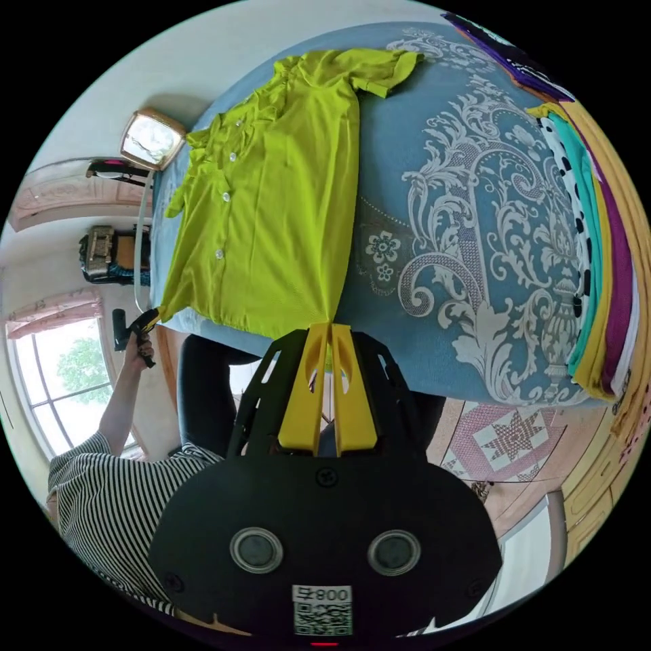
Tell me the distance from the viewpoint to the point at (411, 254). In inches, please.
7.4 inches
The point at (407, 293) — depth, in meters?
0.196 meters
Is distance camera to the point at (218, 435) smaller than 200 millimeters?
No
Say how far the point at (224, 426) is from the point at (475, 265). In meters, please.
0.634 meters
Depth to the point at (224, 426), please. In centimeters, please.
45.2 centimeters
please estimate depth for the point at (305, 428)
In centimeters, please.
6.3 centimeters
